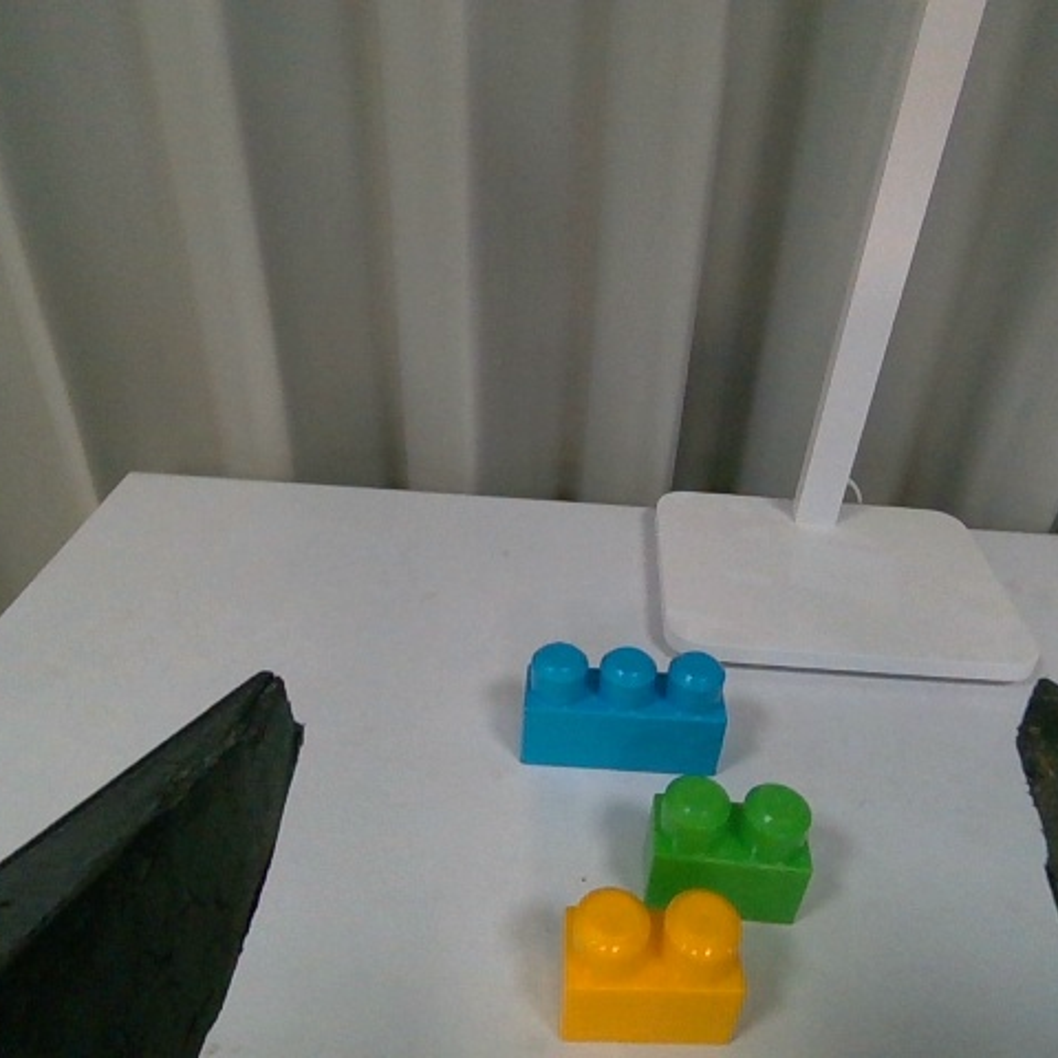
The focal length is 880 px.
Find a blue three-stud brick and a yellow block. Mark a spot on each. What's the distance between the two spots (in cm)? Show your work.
Blue three-stud brick: at (624, 706), depth ≈ 40.6 cm
Yellow block: at (655, 966), depth ≈ 30.1 cm
Difference across the image ≈ 7.0 cm
Depth difference = 40.6 - 30.1 = 10.5 cm
Distance = √(difference across the image² + depth difference²) = √(7.0² + 10.5²) = 12.6 cm
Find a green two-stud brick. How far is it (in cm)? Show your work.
Position in the image: (735, 843)
Edges: (650, 842), (810, 857)
Apparent size = √((810 - 650)² + (857 - 842)²) = 161 px
Actual size ≈ 6.3 cm
Depth = focal length · actual size / apparent size = 880 · 6.3 / 161 = 34.4 cm
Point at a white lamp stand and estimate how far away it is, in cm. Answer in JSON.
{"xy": [845, 587], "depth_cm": 55.7}
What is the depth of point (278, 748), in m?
0.095
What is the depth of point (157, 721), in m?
0.445
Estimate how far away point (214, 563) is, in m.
0.569
